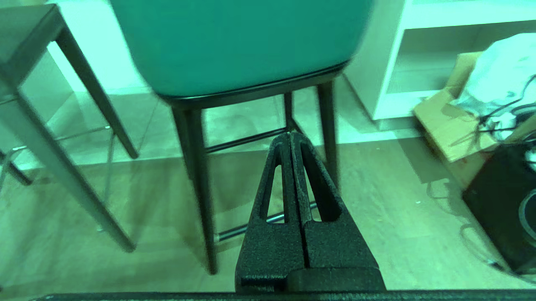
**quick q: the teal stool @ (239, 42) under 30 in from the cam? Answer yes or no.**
Yes.

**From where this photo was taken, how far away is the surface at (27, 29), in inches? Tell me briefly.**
21.8 in, roughly.

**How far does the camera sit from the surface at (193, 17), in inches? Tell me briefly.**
12.1 in or so.

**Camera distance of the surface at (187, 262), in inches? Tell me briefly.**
Depth: 30.1 in.

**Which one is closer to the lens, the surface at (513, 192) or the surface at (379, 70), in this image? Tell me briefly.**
That's the surface at (513, 192).

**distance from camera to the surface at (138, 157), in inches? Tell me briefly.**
I'd say 42.5 in.

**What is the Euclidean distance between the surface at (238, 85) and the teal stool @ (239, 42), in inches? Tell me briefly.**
2.6 in or so.

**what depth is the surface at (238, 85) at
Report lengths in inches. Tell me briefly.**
The surface at (238, 85) sits about 15.5 in away.

